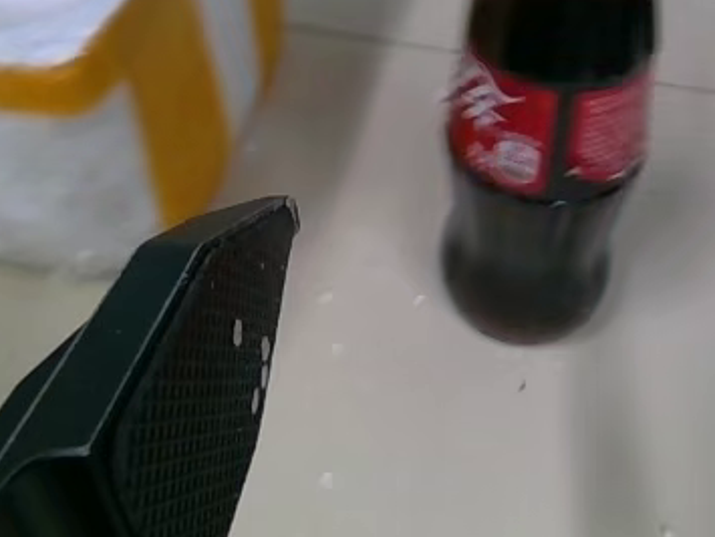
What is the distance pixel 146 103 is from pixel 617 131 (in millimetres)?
135

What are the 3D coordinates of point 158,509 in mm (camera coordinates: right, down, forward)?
(-16, 19, 67)

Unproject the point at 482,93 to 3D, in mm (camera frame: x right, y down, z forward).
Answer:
(32, -45, 199)

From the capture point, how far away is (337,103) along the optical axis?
0.337 m

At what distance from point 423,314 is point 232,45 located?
0.397ft

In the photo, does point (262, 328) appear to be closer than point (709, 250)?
Yes

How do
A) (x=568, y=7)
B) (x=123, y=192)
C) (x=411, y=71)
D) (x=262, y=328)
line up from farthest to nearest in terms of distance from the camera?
(x=411, y=71), (x=123, y=192), (x=568, y=7), (x=262, y=328)

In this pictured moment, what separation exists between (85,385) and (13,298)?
0.247 meters

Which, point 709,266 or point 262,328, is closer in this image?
point 262,328

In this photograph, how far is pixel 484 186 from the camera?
21.7 cm

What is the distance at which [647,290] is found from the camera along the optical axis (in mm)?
273

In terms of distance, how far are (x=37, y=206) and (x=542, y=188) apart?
14.6 cm

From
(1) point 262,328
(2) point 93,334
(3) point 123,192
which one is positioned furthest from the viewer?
(3) point 123,192

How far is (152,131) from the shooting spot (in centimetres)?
24.3

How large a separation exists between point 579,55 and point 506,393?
119mm

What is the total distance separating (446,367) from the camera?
0.865ft

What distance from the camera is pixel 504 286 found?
250mm

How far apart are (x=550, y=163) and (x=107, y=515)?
6.35 inches

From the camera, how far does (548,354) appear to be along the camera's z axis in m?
0.263

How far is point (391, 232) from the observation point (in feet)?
0.972

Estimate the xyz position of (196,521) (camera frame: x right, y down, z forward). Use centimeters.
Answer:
(-1.4, 2.2, 7.5)

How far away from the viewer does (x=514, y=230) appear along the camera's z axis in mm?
226

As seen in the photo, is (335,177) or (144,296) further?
(335,177)
